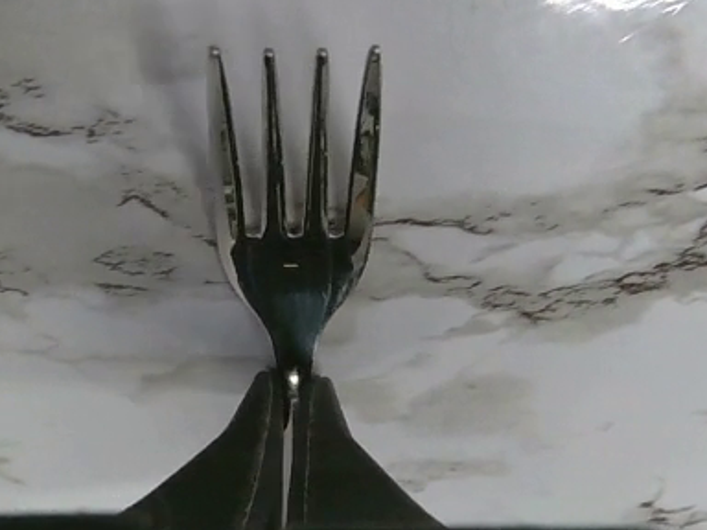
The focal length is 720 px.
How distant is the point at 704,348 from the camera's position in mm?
156

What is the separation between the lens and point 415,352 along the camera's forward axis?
149 mm

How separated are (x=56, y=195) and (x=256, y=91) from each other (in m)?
0.038

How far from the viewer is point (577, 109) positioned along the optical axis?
11.7cm

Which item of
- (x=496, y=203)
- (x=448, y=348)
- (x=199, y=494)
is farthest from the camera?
(x=448, y=348)

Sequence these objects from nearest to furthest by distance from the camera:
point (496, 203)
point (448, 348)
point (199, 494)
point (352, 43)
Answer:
point (199, 494) → point (352, 43) → point (496, 203) → point (448, 348)

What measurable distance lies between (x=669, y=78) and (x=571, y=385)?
2.82 inches

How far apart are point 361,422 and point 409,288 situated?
40 millimetres

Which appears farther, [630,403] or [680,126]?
[630,403]

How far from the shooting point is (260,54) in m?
0.106

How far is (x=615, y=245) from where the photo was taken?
0.443 feet

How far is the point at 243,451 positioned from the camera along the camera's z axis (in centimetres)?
9.8

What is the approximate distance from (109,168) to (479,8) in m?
0.062

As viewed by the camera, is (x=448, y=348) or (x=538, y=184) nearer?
(x=538, y=184)

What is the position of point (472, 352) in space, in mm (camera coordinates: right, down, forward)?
(25, 18, 150)

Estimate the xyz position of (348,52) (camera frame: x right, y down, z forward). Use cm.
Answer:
(-0.1, -3.1, 10.7)

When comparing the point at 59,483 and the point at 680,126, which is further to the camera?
the point at 59,483

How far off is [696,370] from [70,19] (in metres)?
0.142

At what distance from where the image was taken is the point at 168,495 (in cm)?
8.2

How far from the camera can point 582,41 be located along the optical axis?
11.0 cm

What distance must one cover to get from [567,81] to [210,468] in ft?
0.257

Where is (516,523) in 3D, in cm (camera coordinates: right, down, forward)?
(4.4, 7.0, 19.4)

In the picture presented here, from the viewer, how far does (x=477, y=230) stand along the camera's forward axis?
0.428ft
